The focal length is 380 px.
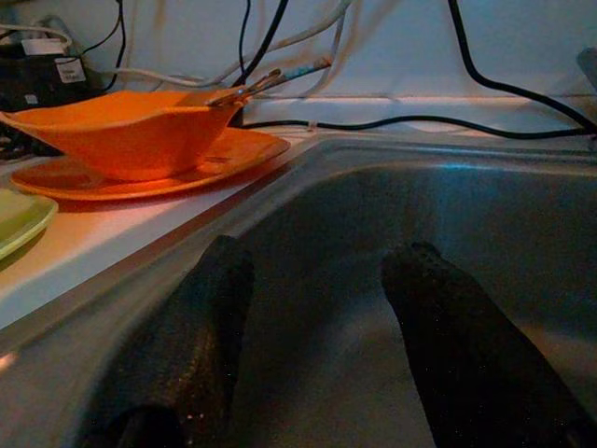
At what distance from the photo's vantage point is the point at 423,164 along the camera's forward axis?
322 millimetres

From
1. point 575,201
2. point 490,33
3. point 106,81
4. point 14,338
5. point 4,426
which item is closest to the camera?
point 4,426

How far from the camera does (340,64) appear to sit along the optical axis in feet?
1.384

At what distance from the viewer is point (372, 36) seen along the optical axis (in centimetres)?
39.5

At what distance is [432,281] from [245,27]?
44.7cm

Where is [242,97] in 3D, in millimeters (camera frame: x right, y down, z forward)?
(-42, -93, 283)

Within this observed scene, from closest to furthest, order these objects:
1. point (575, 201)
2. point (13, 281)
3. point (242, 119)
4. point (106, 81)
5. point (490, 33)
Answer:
point (13, 281) < point (575, 201) < point (490, 33) < point (242, 119) < point (106, 81)

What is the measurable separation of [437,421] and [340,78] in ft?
1.338

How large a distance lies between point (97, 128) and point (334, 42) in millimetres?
281

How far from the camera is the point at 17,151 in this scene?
426mm

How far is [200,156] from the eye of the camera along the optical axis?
31.0cm

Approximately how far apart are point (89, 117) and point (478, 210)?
368 millimetres

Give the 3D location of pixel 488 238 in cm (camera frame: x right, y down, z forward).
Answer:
(16.3, 1.6, 31.5)

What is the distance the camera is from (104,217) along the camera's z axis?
249mm

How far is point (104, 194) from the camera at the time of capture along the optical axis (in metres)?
0.261

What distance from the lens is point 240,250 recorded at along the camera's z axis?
91 millimetres

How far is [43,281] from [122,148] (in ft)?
0.369

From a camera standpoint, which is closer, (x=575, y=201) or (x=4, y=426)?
(x=4, y=426)

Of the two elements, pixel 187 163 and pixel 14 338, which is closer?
pixel 14 338

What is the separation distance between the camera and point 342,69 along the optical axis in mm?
423

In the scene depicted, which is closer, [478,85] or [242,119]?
[478,85]

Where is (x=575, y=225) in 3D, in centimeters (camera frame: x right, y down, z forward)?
(21.6, 0.4, 28.5)

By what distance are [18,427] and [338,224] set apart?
24.7 centimetres
